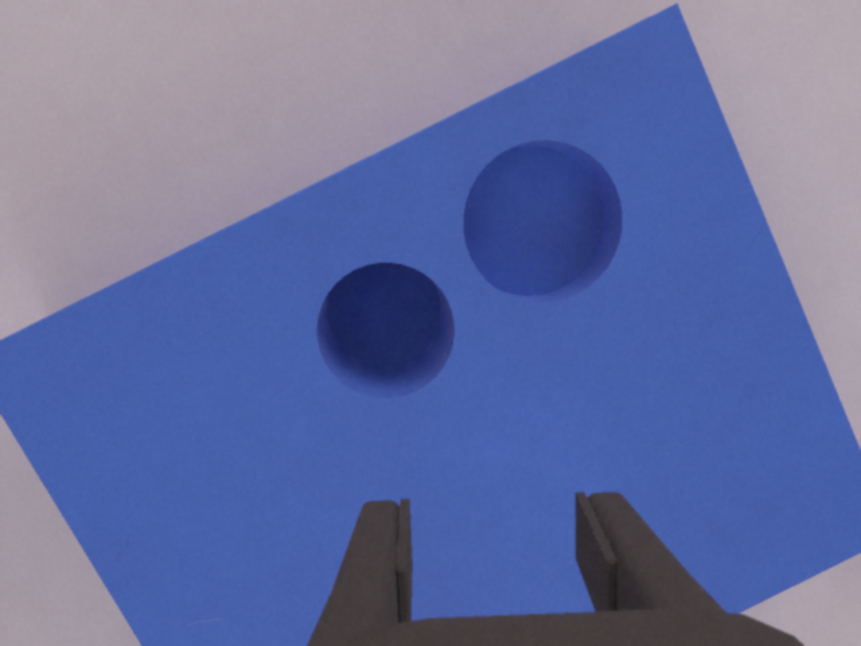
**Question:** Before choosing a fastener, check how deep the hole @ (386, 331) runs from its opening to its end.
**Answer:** roughly 4 centimetres

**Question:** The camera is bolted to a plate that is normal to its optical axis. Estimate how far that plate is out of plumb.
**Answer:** roughly 81°

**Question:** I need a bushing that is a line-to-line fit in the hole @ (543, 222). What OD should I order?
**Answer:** roughly 4 centimetres

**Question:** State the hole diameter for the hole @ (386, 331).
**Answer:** roughly 3 centimetres

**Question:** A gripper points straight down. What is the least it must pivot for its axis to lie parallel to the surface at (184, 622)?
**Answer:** roughly 90°

